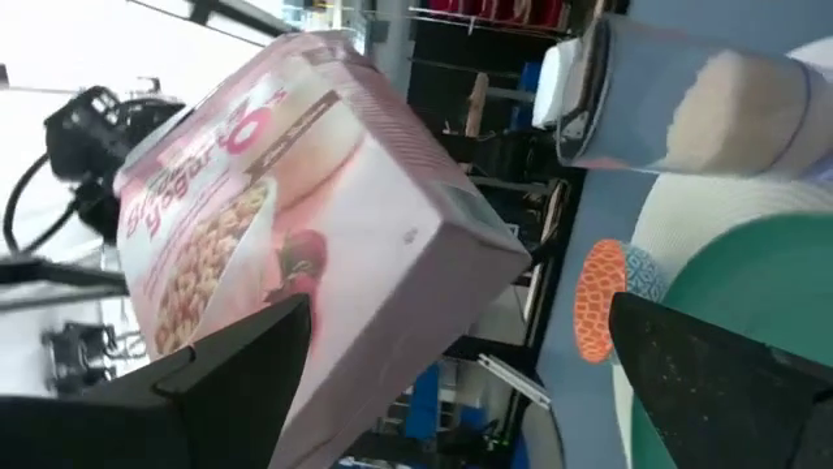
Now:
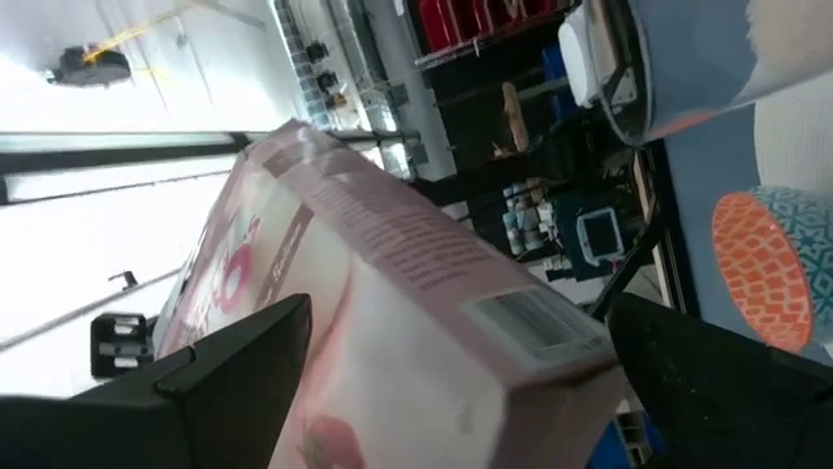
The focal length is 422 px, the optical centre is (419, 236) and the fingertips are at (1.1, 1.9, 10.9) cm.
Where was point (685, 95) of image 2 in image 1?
[613, 147]
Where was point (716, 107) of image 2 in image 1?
[631, 164]
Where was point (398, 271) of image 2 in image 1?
[396, 150]
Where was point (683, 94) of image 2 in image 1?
[612, 146]
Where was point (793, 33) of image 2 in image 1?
[693, 140]
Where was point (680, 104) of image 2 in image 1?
[607, 151]
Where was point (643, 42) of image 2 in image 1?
[603, 96]
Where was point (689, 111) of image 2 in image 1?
[611, 158]
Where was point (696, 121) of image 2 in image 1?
[615, 167]
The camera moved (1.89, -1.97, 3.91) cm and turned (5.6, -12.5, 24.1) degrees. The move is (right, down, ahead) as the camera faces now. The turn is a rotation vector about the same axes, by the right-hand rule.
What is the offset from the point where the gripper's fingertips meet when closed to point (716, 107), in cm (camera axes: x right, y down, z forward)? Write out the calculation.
In image 1: (631, 164)
Lens distortion: small, but the point shifts too little to triangulate reliably
Depth ≈ 17.3 cm
Right of the camera ≈ 12.3 cm
Down from the camera ≈ -5.4 cm
Offset = (right, down, depth) - fingertips = (12.3, -5.4, 17.3) - (1.1, 1.9, 10.9) = (11.2, -7.3, 6.4) cm
Between the fingers? no
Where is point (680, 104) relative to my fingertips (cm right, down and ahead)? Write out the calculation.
In image 1: (607, 151)
Lens distortion: small
Without the rotation = (607, 151) rotated by (-5.6, 12.5, -24.1) degrees = (671, 89)
Shift in y = 89 - 104 = -15 px
Pixels from centre = 89 - 236 = -147 px
Depth = (focal length · move down - pixels from centre · move ahead) / shift = (422 · (-1.97) - (-147) · 3.91) / (-15) = (-831.34 - (-574.77)) / (-15) = -256.57 / (-15) = 17.1 cm
Right of the camera = (x - centre x) · depth / focal length = (680 - 419) · 17.1 / 422 = 10.6 cm
Down from the camera = (y - centre y) · depth / focal length = (104 - 236) · 17.1 / 422 = -5.3 cm
Offset = (right, down, depth) - fingertips = (10.6, -5.3, 17.1) - (1.1, 1.9, 10.9) = (9.5, -7.2, 6.2) cm
Between the fingers? no
